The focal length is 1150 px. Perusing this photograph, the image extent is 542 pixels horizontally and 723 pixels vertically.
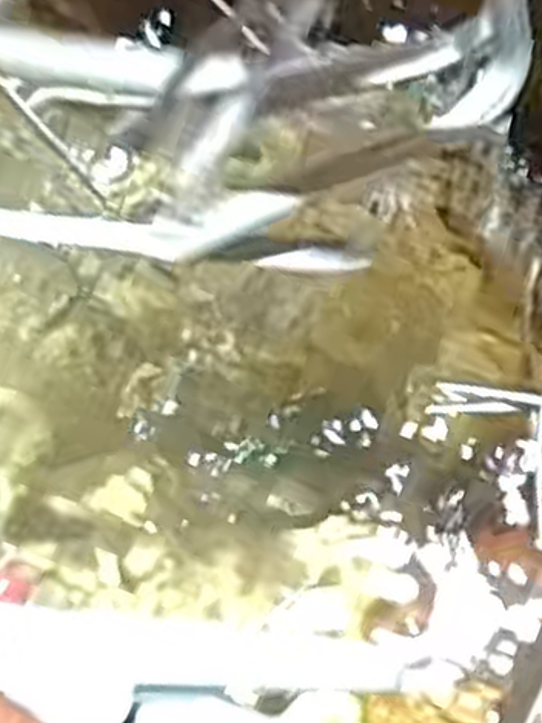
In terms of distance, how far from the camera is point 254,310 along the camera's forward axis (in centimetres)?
61.4

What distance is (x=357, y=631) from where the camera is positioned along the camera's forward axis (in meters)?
0.653

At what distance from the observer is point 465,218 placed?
2.032 ft

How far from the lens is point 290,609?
2.163ft

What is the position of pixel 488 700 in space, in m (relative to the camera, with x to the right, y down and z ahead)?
(0.121, 0.189, 0.618)

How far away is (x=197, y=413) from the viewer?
586 millimetres

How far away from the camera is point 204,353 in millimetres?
598

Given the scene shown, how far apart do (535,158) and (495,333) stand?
0.104 m

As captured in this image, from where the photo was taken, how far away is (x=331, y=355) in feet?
1.989

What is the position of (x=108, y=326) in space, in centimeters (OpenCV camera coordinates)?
(-8.3, -1.7, 62.3)

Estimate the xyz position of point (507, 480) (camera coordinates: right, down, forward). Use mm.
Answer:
(117, 58, 555)

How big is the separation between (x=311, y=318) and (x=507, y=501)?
0.143 m

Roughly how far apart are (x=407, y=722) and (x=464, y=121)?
33.6 cm

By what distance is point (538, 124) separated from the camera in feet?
2.047

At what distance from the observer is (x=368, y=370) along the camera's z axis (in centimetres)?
60.1
